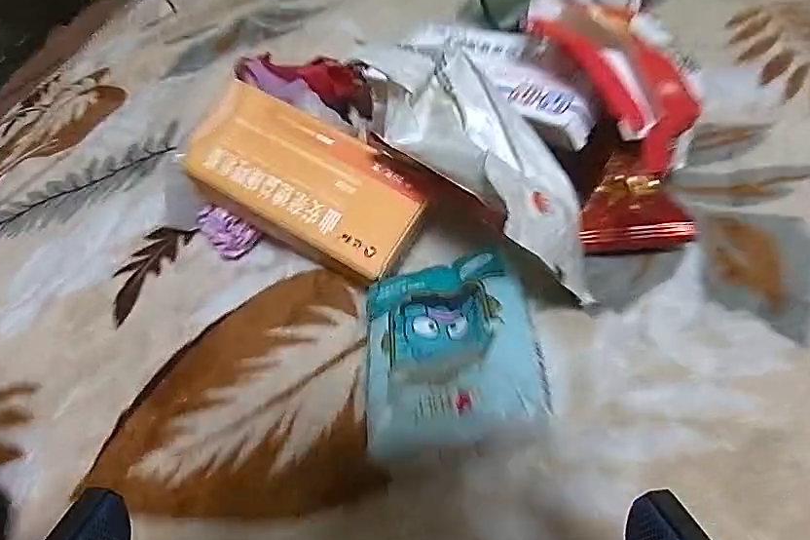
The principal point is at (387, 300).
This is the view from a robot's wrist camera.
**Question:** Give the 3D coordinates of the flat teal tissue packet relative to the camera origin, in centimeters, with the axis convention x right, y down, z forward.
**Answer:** [2.2, 1.1, 18.0]

